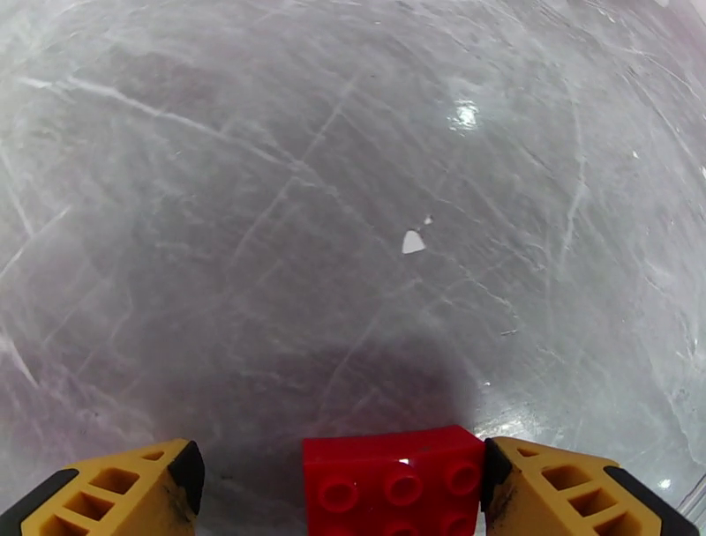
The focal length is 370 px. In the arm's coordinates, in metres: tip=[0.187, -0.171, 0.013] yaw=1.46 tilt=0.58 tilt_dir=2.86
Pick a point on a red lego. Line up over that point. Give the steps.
Red lego: at (393, 483)
Spot straight below the gripper: (351, 460)
Gap right in the image ≈ 0.008 m
Gap up in the image ≈ -0.002 m
Image right, in the arm's axes = (cos(yaw), sin(yaw)) = (cos(1.46), sin(1.46)) = (0.111, 0.994)
Image up, in the arm's axes = (-sin(yaw), cos(yaw)) = (-0.994, 0.111)
Move = gap right · image right + gap up · image up = 0.008 · (0.111, 0.994) + (-0.002) · (-0.994, 0.111) = (0.003, 0.008) m
Target = tip + move = (0.187, -0.171) + (0.003, 0.008) = (0.190, -0.163) m
Length of the move = √(0.003² + 0.008²) = 0.009 m
Lined up before moving (within 0.02 m)? 0.009 < 0.02, so yes
